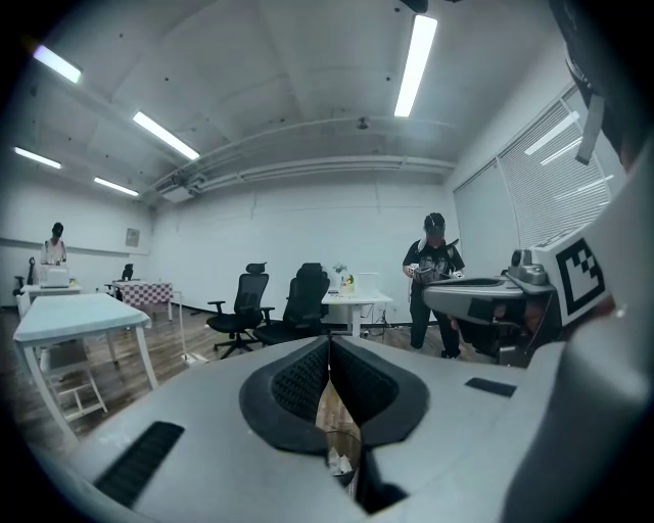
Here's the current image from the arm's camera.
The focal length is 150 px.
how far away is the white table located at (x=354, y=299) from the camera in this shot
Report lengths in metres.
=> 1.29
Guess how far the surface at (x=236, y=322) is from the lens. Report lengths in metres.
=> 1.54
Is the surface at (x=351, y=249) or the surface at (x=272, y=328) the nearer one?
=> surface at (x=272, y=328)
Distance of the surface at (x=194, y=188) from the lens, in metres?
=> 2.59
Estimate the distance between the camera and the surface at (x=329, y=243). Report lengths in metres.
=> 2.69
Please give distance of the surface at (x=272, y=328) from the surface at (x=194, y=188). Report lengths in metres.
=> 3.51
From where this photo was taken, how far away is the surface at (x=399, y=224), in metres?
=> 2.54
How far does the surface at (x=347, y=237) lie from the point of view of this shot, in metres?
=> 2.65
